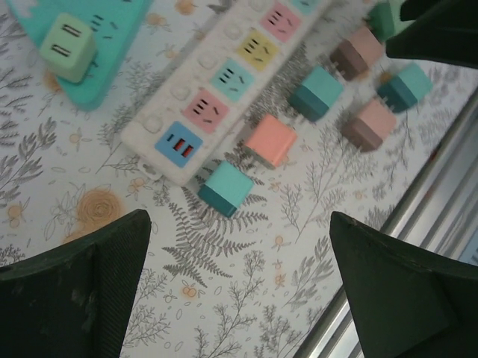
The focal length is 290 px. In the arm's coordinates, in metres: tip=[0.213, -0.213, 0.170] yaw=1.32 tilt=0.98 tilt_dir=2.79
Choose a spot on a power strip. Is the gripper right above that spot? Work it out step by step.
Power strip: at (202, 101)
Going straight down, the gripper lands at: (219, 213)
Gap right in the picture: about -0.019 m
Gap up in the picture: about 0.110 m
Picture right, in the arm's axes = (cos(yaw), sin(yaw)) = (cos(1.32), sin(1.32)) = (0.248, 0.969)
Picture up, in the arm's axes = (-sin(yaw), cos(yaw)) = (-0.969, 0.248)
Move = gap right * picture right + gap up * picture up = -0.019 * (0.248, 0.969) + 0.110 * (-0.969, 0.248) = (-0.111, 0.009) m
Target = tip + move = (0.213, -0.213) + (-0.111, 0.009) = (0.102, -0.204) m
Distance to move = sqrt((-0.111)^2 + 0.009^2) = 0.111 m
Lined up (within 0.02 m)? 0.111 >= 0.02, so no
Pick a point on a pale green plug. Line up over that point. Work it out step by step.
Pale green plug: at (69, 46)
Going straight down, the gripper lands at: (219, 213)
Gap right in the picture: about -0.122 m
Gap up in the picture: about 0.130 m
Picture right, in the arm's axes = (cos(yaw), sin(yaw)) = (cos(1.32), sin(1.32)) = (0.248, 0.969)
Picture up, in the arm's axes = (-sin(yaw), cos(yaw)) = (-0.969, 0.248)
Move = gap right * picture right + gap up * picture up = -0.122 * (0.248, 0.969) + 0.130 * (-0.969, 0.248) = (-0.156, -0.086) m
Target = tip + move = (0.213, -0.213) + (-0.156, -0.086) = (0.057, -0.299) m
Distance to move = sqrt((-0.156)^2 + (-0.086)^2) = 0.178 m
Already lined up (within 0.02 m)? 0.178 >= 0.02, so no
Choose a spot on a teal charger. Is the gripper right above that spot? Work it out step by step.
Teal charger: at (312, 98)
Going straight down, the gripper lands at: (219, 213)
Gap right in the picture: about 0.097 m
Gap up in the picture: about 0.121 m
Picture right, in the arm's axes = (cos(yaw), sin(yaw)) = (cos(1.32), sin(1.32)) = (0.248, 0.969)
Picture up, in the arm's axes = (-sin(yaw), cos(yaw)) = (-0.969, 0.248)
Move = gap right * picture right + gap up * picture up = 0.097 * (0.248, 0.969) + 0.121 * (-0.969, 0.248) = (-0.093, 0.124) m
Target = tip + move = (0.213, -0.213) + (-0.093, 0.124) = (0.120, -0.089) m
Distance to move = sqrt((-0.093)^2 + 0.124^2) = 0.155 m
Lined up (within 0.02 m)? 0.155 >= 0.02, so no
